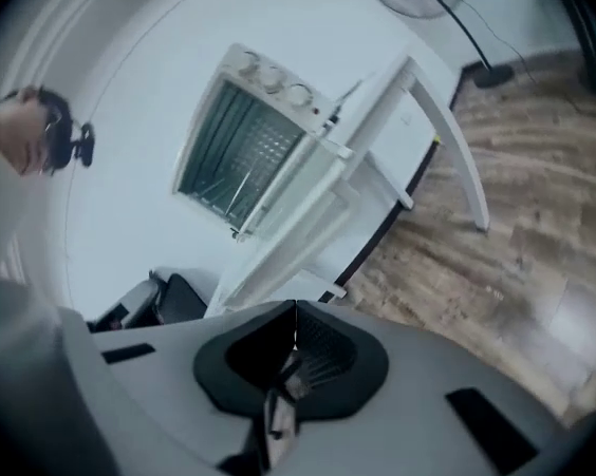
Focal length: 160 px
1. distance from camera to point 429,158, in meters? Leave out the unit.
0.864
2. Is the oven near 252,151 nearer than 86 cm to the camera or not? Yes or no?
Yes
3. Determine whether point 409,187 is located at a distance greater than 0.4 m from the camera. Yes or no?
Yes
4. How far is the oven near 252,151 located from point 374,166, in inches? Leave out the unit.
25.3
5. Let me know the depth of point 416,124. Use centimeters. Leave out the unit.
76.8
